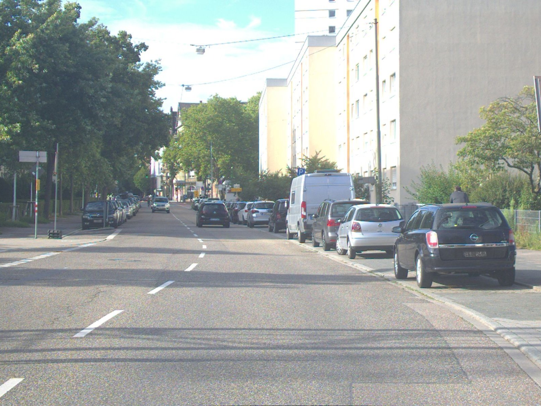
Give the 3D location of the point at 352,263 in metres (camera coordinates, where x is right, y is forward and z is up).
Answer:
(2.09, 29.49, -1.52)

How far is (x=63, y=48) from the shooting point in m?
46.8

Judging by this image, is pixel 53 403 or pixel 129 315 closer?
pixel 53 403

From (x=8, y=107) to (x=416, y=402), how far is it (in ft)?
130

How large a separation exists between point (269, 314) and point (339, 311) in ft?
4.12

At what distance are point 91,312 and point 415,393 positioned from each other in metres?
7.43

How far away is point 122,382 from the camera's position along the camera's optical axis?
9.36 meters

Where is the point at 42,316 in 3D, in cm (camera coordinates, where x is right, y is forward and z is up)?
(-290, 1480, -143)

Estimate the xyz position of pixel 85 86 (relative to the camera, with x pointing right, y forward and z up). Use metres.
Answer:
(-7.72, 48.48, 4.83)

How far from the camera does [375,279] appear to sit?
2295 cm

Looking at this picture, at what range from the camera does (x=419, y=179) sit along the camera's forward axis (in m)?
66.5

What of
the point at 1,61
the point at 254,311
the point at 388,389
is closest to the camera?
the point at 388,389

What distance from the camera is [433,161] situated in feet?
218

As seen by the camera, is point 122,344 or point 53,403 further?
point 122,344

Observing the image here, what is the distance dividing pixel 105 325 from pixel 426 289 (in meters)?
8.30

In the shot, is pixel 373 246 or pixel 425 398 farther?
pixel 373 246

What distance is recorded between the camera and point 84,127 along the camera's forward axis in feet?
156

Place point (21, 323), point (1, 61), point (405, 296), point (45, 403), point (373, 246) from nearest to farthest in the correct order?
point (45, 403)
point (21, 323)
point (405, 296)
point (373, 246)
point (1, 61)

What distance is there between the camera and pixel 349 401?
850cm

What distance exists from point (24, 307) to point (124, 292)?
2486mm

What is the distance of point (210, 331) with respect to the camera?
13.0m

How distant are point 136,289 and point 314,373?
984 cm

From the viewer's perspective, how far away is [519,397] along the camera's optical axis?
28.3 feet
